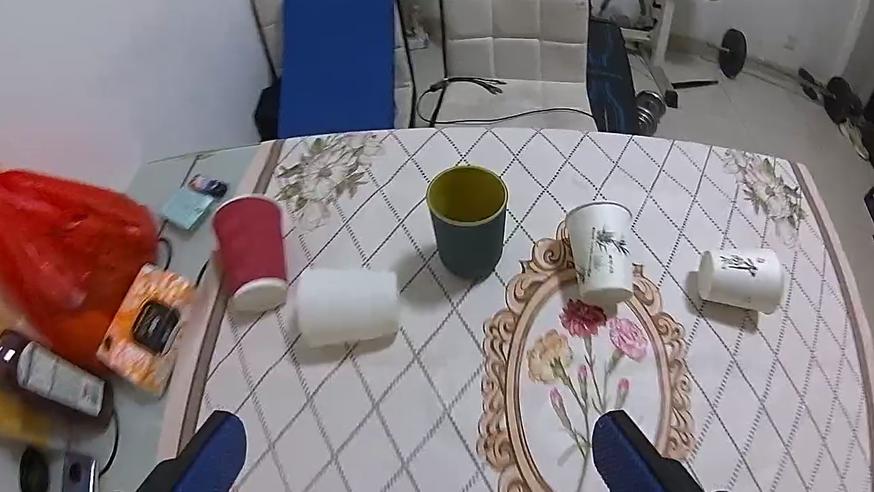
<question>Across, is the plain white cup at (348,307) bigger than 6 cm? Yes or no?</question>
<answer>Yes.</answer>
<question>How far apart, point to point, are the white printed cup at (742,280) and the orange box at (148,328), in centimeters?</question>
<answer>64.1 cm.</answer>
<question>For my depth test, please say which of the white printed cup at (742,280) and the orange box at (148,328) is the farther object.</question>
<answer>The orange box.</answer>
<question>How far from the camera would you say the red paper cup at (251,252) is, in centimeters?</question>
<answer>41.5 cm.</answer>
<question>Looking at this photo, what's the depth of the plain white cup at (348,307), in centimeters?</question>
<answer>37.6 cm.</answer>
